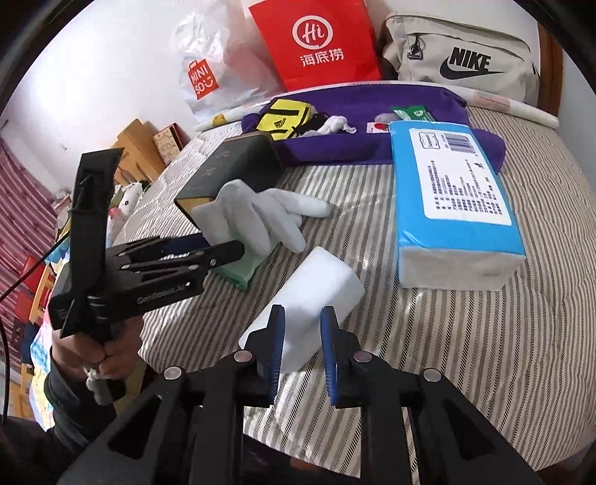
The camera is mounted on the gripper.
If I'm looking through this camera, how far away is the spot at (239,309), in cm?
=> 19.9 centimetres
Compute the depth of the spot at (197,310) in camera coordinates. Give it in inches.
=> 8.4 inches
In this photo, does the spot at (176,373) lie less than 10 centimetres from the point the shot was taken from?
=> yes
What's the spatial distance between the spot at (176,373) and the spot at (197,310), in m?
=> 0.163 metres
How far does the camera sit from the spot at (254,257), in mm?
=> 213 millimetres
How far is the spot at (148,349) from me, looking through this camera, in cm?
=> 20.5 centimetres
